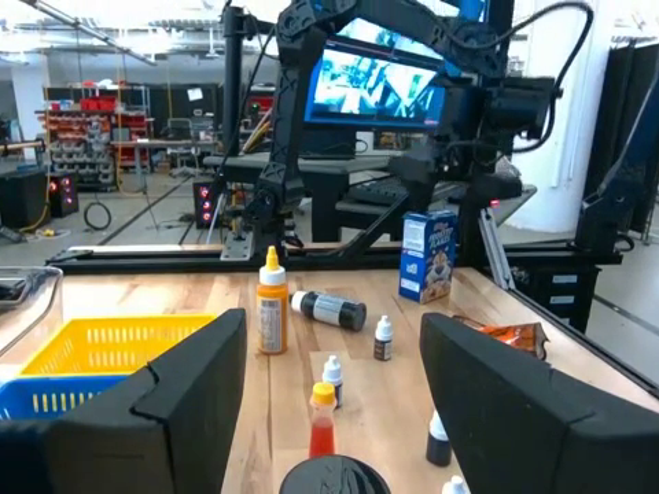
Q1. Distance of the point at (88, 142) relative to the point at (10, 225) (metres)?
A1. Roughly 0.965m.

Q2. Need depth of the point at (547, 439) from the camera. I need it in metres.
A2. It's roughly 0.064m from the lens.

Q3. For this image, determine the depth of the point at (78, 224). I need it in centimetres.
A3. Looks like 292.8cm.

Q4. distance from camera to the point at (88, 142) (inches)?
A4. Approximately 138.6in.

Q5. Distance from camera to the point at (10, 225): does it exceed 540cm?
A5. No

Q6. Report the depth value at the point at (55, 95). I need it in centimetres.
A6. That's 352.0cm.

